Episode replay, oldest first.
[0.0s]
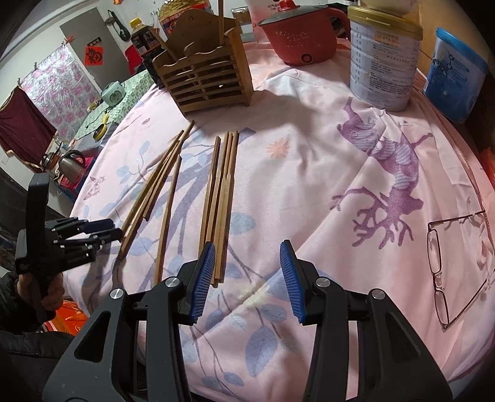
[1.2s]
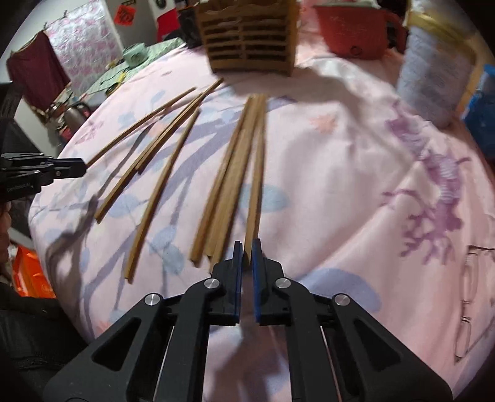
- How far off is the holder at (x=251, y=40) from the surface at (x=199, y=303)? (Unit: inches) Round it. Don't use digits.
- Twelve inches.
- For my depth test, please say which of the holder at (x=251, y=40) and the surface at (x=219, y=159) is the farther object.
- The holder at (x=251, y=40).
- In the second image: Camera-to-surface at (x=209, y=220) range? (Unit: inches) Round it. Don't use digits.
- Six inches.
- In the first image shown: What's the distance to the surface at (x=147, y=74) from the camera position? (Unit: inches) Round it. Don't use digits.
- Fifty-six inches.
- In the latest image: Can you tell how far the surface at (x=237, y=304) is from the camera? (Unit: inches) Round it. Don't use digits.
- Three inches.
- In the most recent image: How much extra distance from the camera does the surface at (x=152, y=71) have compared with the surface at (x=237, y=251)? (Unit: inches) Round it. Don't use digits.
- Nine inches.
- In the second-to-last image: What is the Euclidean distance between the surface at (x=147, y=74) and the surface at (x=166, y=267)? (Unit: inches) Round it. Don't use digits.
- Eighty inches.
